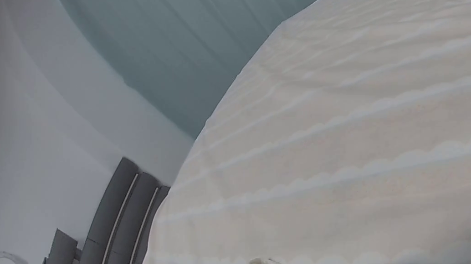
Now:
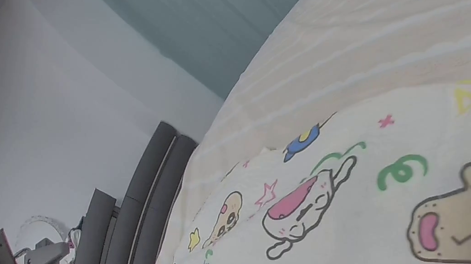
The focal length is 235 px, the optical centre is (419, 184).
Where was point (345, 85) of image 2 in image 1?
[336, 181]
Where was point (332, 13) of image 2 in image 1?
[306, 65]
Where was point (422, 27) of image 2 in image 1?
[420, 110]
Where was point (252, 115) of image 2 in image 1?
[223, 188]
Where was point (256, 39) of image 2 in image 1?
[222, 73]
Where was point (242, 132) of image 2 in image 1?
[212, 208]
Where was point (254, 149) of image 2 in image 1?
[231, 240]
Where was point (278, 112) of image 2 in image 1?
[254, 194]
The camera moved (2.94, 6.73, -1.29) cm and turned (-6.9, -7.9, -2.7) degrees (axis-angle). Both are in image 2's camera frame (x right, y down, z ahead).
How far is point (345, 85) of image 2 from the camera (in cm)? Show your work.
Match in image 1: (336, 181)
Lens distortion: too large to triangulate
Estimated depth ≈ 21.4 cm
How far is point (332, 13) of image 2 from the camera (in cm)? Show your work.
Match in image 1: (306, 65)
Lens distortion: too large to triangulate
Estimated depth ≈ 38.3 cm
